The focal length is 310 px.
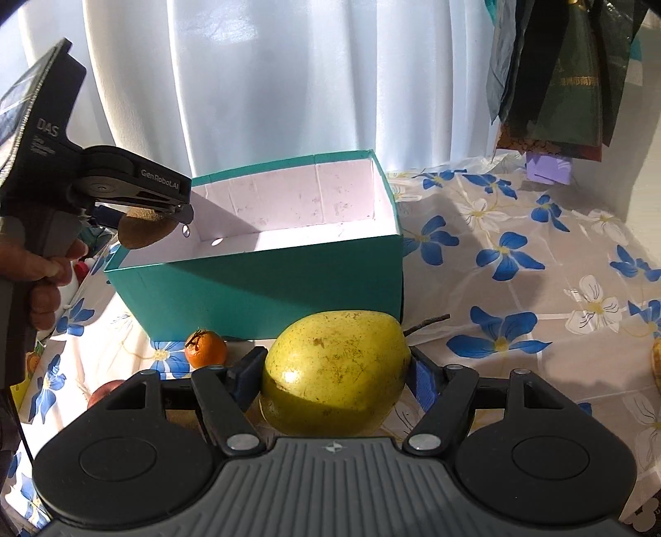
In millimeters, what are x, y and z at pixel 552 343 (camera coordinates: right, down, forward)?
(216, 64, 244)

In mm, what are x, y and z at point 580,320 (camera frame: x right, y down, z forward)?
(269, 46, 255)

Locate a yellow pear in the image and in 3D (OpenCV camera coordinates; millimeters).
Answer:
(337,372), at (1, 31, 98)

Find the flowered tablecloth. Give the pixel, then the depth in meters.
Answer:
[517, 256], 0.345 meters

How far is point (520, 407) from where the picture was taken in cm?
6.4

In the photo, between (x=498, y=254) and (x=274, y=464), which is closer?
(x=274, y=464)

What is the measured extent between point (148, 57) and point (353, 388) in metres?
0.554

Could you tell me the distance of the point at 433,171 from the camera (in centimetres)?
54.1

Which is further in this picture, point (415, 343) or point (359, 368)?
point (415, 343)

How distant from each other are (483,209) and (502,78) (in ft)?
0.687

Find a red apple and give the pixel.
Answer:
[103, 390]

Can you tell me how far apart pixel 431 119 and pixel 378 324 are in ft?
1.682

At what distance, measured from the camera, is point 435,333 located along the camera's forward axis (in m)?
0.279

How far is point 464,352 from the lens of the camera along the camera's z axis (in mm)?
259

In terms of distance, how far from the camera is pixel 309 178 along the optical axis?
1.298 feet

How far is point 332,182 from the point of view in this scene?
1.310 ft

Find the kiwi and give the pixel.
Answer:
(143,231)

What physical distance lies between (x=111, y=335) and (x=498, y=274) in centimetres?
49.3

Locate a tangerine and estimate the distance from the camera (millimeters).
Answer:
(205, 348), 258 millimeters

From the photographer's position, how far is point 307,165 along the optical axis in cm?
38.4

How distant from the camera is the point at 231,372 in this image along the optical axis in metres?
0.098

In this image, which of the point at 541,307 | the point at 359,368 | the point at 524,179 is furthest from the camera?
the point at 524,179
